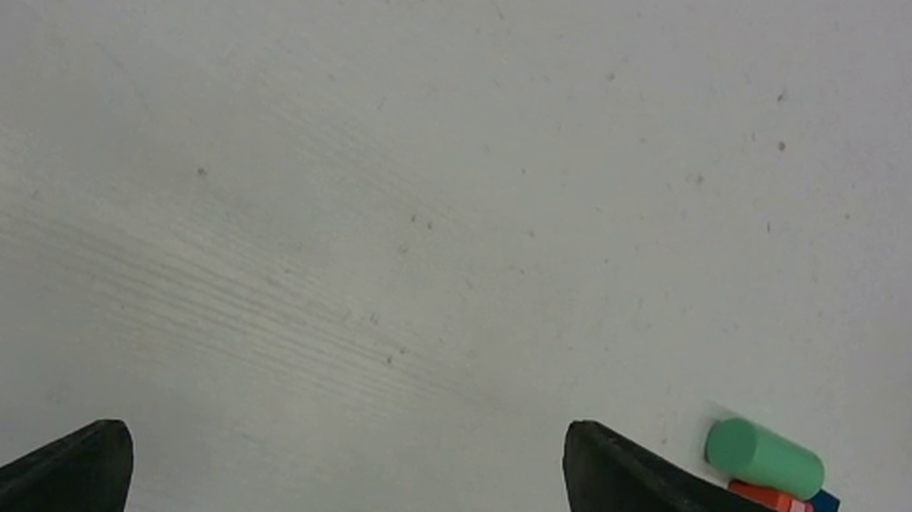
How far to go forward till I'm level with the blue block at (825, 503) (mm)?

approx. 123 millimeters

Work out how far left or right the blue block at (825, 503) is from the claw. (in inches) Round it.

10 inches right

